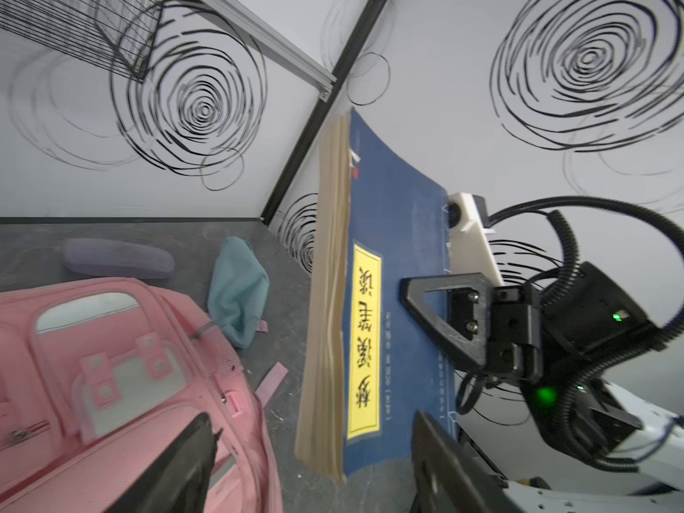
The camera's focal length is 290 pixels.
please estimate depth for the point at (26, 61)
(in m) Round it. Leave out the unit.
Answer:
0.36
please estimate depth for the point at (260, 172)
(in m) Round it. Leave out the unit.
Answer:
0.81
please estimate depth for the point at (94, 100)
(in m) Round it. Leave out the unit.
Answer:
0.44
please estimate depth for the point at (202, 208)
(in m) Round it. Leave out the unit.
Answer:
0.73
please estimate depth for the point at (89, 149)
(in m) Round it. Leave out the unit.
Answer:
0.47
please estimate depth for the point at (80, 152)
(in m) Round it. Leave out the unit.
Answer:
0.46
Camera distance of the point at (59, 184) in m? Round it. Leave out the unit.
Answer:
0.46
